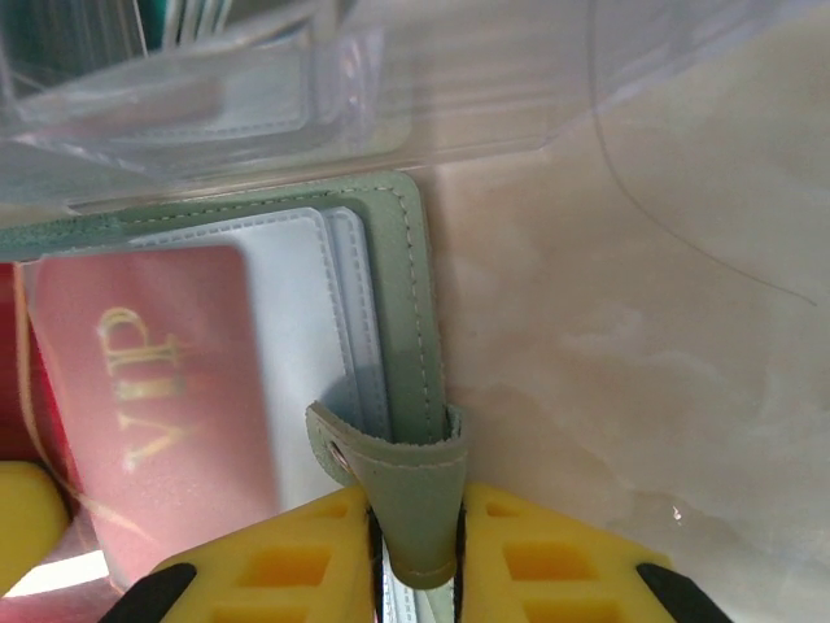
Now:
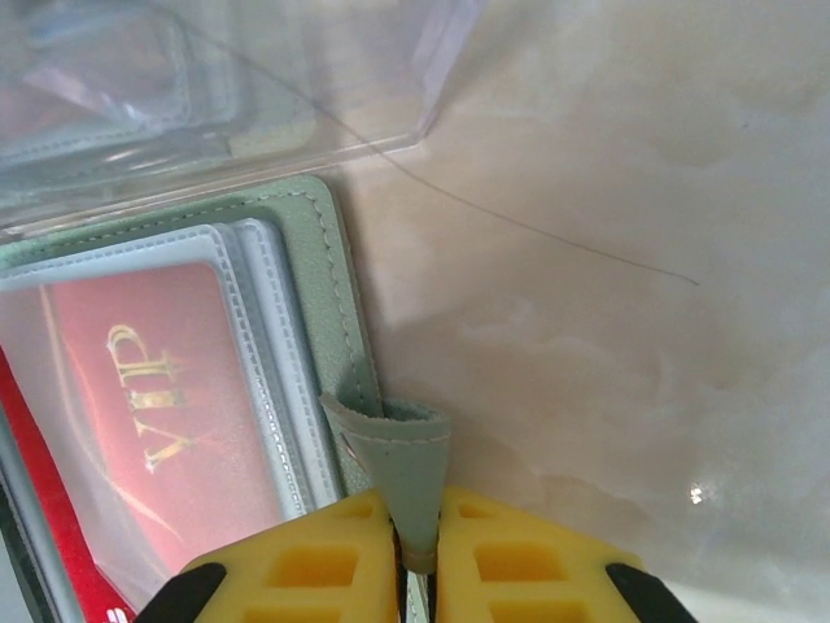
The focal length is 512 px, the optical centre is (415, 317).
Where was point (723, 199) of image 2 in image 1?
out of view
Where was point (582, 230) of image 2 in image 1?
[701, 244]
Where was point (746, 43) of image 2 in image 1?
out of view
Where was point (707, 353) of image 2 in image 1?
[818, 375]
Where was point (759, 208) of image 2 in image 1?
out of view
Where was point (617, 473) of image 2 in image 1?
[711, 490]
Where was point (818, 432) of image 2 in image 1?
out of view
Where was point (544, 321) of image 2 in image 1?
[651, 333]
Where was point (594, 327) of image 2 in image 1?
[703, 343]
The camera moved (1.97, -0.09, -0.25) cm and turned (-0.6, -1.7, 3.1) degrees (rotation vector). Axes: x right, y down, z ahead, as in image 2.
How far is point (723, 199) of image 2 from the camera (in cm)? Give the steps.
In image 1: out of view, so can't triangulate
Depth ≈ 7.3 cm
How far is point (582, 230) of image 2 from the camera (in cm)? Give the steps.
In image 1: (701, 244)
Lens distortion: small
Corrected for the turn = (701, 244) rotated by (0.6, 1.7, -3.1) degrees = (717, 221)
Disparity in x = 717 - 582 = 135 px
Pixels from centre = 717 - 415 = 302 px
Depth = (focal length · move right - pixels from centre · move ahead) / disparity = (512 · 1.97 - 302 · (-0.25)) / 135 = (1008.64 - (-75.5)) / 135 = 1084.14 / 135 = 8.0 cm
